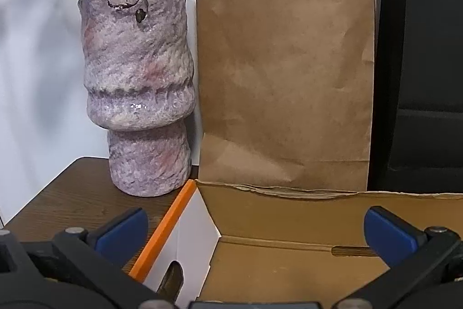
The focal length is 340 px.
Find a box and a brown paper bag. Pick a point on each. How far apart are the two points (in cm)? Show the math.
Box: pixel (241, 244), depth ≈ 32.2 cm
Brown paper bag: pixel (287, 56), depth ≈ 36.5 cm
Gap across the image ≈ 19.8 cm
Depth gap = 36.5 - 32.2 = 4.3 cm
Distance = √(gap across the image² + depth gap²) = √(19.8² + 4.3²) = 20.3 cm
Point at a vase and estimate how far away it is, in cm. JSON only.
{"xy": [138, 64], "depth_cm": 32.8}
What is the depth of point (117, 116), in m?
0.342
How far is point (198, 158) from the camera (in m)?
0.461
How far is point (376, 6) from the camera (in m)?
0.379
